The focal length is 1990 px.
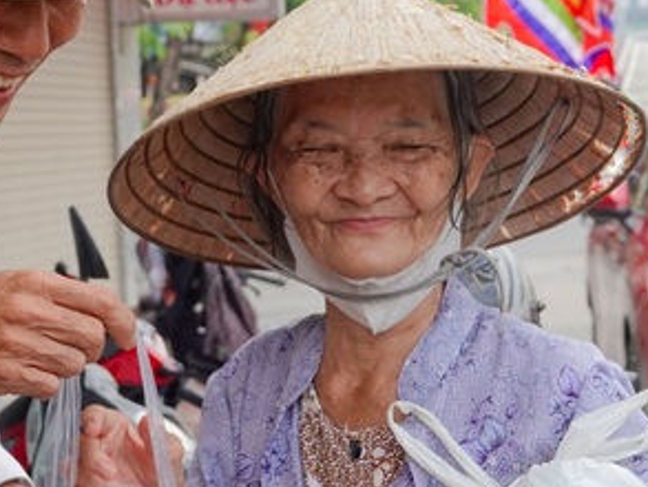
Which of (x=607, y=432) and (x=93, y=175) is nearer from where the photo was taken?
(x=607, y=432)

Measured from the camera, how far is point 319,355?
2.69 meters

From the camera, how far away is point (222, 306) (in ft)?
32.1

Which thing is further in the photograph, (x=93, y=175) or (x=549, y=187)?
(x=93, y=175)

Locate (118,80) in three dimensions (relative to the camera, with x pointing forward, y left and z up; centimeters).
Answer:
(1593, 165, 130)

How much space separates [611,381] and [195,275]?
7.31 metres

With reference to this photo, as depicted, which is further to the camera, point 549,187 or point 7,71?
point 549,187

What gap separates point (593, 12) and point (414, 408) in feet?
37.0

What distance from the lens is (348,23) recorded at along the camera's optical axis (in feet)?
8.39

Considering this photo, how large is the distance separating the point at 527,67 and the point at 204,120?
1.86 ft

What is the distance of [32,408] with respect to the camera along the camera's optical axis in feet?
16.3

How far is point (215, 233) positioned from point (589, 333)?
41.5ft

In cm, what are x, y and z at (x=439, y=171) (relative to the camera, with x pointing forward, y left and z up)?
(262, -15, 9)

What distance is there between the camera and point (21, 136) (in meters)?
12.3

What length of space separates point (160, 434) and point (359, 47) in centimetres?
57

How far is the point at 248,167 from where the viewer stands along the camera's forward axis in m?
2.85

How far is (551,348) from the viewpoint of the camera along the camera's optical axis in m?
2.53

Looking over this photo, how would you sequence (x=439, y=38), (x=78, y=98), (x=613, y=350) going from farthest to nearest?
(x=78, y=98) → (x=613, y=350) → (x=439, y=38)

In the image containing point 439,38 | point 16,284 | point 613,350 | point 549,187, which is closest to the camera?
point 16,284

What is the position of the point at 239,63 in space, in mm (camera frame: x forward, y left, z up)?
(2635, 111, 239)

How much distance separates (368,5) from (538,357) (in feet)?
1.65

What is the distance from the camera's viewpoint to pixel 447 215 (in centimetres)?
264

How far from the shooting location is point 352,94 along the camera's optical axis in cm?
260
